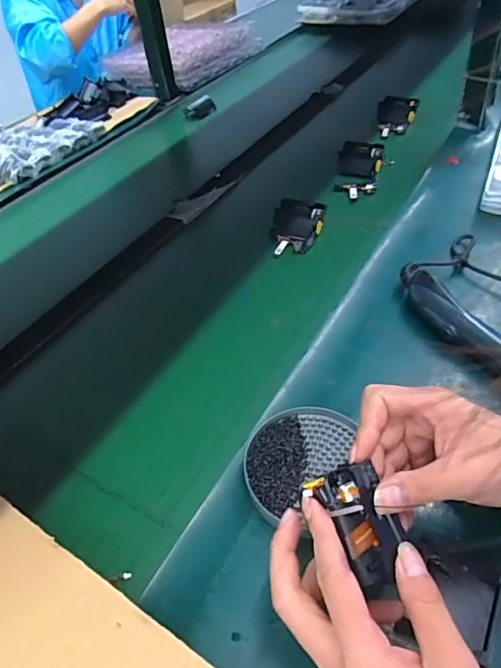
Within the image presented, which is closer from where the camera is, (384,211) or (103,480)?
(103,480)

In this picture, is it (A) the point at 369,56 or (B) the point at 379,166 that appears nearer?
(B) the point at 379,166

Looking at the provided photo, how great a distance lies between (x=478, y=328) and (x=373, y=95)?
3.087 feet

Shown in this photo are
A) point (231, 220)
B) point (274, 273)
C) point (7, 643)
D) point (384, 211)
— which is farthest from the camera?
point (231, 220)

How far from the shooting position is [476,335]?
19.61 inches

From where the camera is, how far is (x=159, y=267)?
0.73 meters

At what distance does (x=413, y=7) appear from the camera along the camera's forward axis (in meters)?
1.36

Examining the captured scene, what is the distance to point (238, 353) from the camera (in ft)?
1.88

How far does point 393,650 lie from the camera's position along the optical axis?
0.25 m

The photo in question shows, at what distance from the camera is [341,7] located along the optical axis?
1.42 metres

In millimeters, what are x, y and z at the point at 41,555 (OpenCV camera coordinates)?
(-153, 162, 358)

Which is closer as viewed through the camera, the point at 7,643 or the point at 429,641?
the point at 429,641

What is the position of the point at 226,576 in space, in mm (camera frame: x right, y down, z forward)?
(-19, 190, 384)

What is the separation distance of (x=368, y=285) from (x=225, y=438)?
260mm

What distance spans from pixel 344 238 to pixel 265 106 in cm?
67.9

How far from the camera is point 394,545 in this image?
0.29 meters

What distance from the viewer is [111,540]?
416 millimetres

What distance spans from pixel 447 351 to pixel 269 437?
21.7cm

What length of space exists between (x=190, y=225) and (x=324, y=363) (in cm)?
37.5

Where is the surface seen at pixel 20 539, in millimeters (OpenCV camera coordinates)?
(-173, 155, 368)

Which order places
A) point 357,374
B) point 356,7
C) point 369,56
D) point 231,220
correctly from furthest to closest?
point 356,7
point 369,56
point 231,220
point 357,374

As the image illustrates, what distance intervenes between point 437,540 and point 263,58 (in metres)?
1.35

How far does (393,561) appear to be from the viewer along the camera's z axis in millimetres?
292
